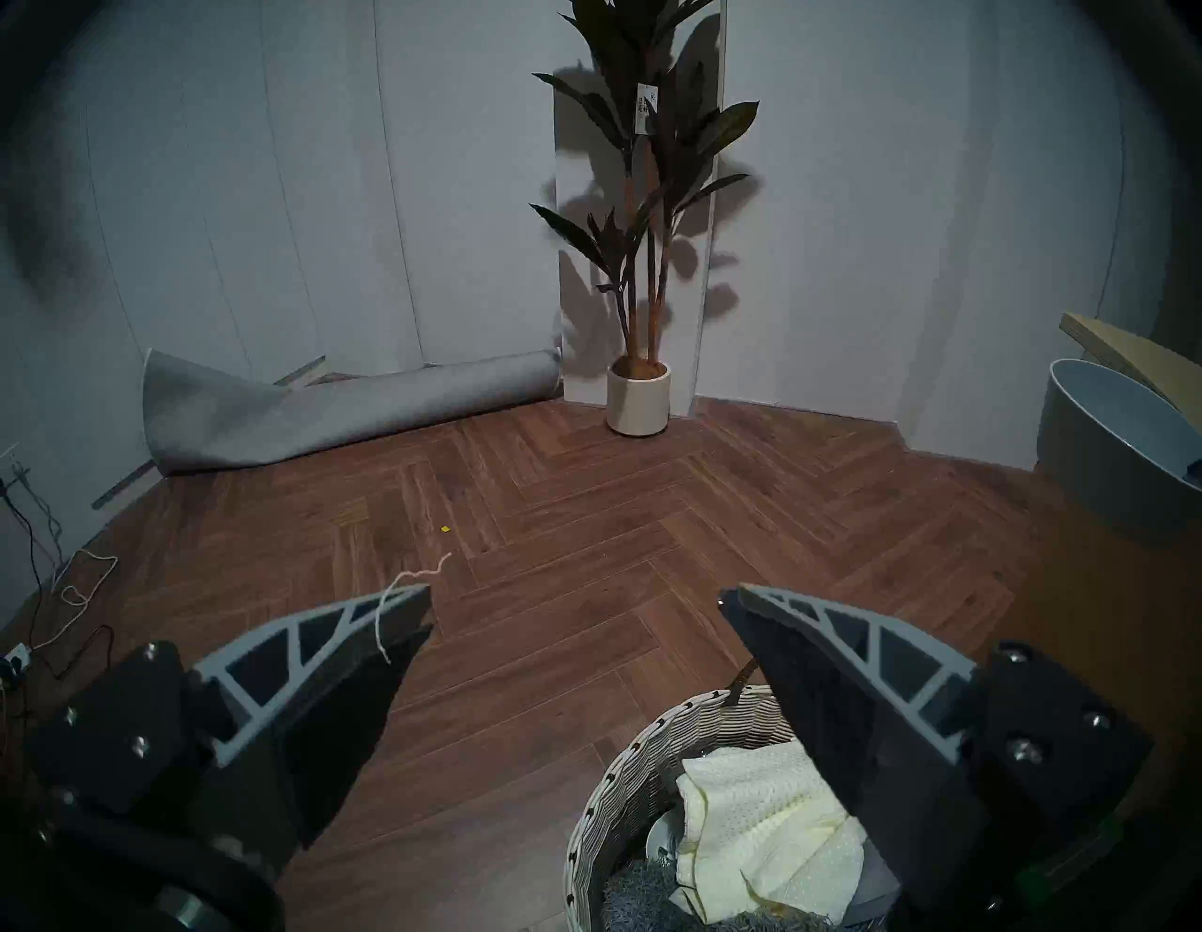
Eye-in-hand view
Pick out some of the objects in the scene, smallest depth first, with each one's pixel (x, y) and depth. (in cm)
1. cream cloth: [763, 828], 41.4 cm
2. gray fluffy cloth: [636, 899], 43.3 cm
3. woven basket: [638, 787], 48.6 cm
4. potted plant: [625, 39], 99.7 cm
5. rolled gray carpet: [196, 416], 137.2 cm

